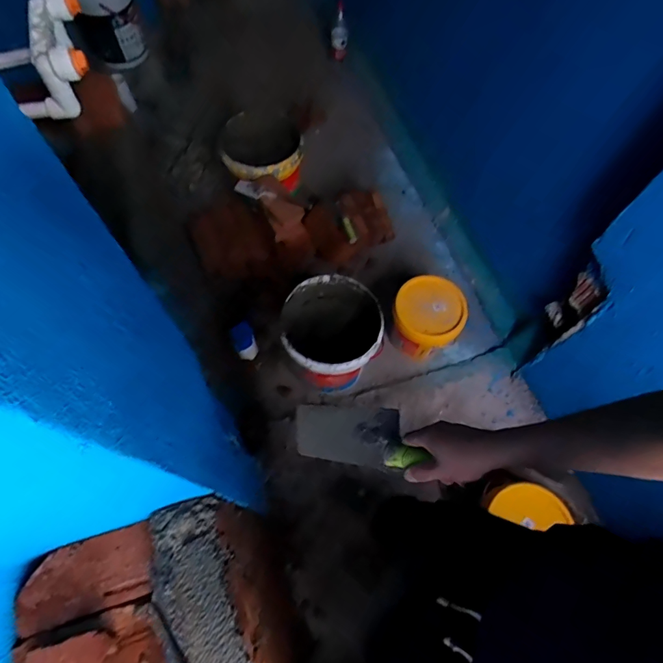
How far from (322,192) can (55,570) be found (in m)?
1.384

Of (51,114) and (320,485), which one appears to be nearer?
(51,114)

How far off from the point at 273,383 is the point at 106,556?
89.6cm

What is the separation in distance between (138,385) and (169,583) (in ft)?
1.136

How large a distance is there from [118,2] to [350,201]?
1.471 m

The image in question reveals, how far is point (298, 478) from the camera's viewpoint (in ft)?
4.220

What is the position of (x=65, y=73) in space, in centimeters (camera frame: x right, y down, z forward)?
(-35.8, -34.7, 56.6)

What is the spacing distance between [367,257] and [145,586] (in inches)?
51.25

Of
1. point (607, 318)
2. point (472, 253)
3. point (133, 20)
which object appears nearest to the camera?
point (607, 318)

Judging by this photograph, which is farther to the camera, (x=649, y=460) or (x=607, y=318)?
(x=607, y=318)

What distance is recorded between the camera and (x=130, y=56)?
6.749ft

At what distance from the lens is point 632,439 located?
0.419 meters

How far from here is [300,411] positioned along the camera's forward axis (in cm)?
72.8

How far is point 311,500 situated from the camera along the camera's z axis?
4.147 ft

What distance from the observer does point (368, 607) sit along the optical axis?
1178 millimetres

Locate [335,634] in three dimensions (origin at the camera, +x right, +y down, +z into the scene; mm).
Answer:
(12, 837, 1159)

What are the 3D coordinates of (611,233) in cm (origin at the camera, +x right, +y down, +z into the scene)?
(68.5, -24.1, 102.6)

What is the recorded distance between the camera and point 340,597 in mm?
1192

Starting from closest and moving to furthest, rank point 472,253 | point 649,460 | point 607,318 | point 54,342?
point 54,342
point 649,460
point 607,318
point 472,253

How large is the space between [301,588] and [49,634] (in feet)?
2.435

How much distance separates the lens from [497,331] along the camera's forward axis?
5.351ft

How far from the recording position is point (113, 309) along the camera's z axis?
446 mm

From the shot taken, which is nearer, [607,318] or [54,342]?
[54,342]
